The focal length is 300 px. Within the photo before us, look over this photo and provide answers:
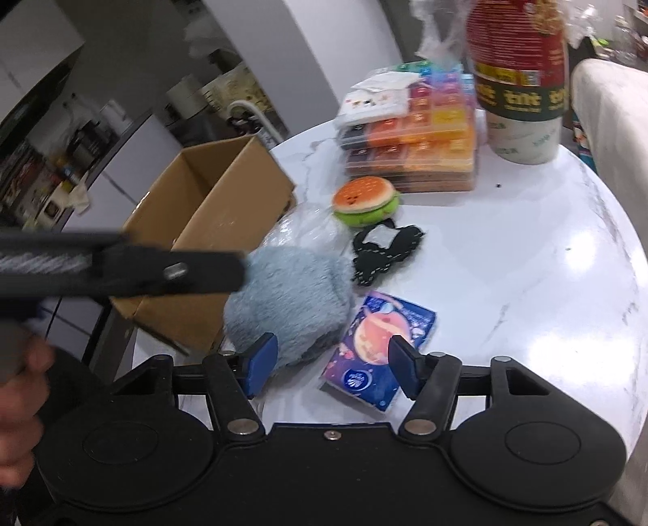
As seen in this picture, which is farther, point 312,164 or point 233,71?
point 233,71

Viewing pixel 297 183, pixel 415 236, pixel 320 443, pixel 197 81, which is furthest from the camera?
pixel 197 81

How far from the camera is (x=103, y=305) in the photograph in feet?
5.688

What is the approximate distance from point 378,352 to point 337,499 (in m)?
0.152

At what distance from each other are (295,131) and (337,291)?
1.019m

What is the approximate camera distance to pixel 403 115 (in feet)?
0.826

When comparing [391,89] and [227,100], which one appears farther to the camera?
[227,100]

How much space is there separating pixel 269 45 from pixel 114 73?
1692 millimetres

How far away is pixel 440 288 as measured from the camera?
0.218 m

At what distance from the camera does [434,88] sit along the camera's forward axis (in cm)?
26.6

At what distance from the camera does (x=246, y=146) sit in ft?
0.838

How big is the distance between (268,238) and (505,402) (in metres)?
0.208

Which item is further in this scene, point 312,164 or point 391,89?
point 312,164

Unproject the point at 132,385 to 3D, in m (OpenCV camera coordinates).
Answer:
(-0.059, 0.035, 0.070)

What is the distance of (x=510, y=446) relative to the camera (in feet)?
0.146

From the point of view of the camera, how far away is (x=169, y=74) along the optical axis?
1718 mm

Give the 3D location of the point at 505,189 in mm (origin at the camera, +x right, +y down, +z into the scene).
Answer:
(160, -72, 239)

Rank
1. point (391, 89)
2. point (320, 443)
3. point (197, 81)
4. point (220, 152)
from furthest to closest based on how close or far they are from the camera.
point (197, 81), point (220, 152), point (391, 89), point (320, 443)

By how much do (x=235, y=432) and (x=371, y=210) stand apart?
220mm

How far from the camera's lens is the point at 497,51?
0.165 metres

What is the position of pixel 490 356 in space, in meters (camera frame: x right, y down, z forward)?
(0.105, 0.059, 0.176)

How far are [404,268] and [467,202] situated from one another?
0.286 feet

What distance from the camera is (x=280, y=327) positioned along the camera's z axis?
0.175m
